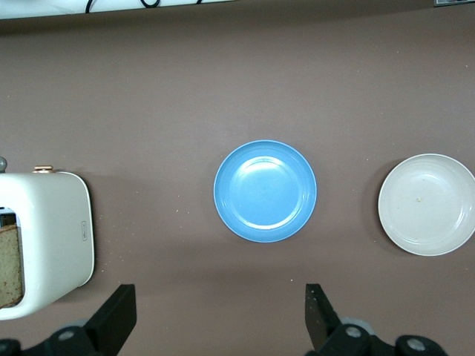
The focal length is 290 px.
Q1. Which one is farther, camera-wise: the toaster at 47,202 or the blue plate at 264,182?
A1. The blue plate.

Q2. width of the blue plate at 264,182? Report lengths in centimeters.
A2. About 19.9 centimeters.

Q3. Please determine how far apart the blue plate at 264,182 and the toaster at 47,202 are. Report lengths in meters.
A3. About 0.375 meters.

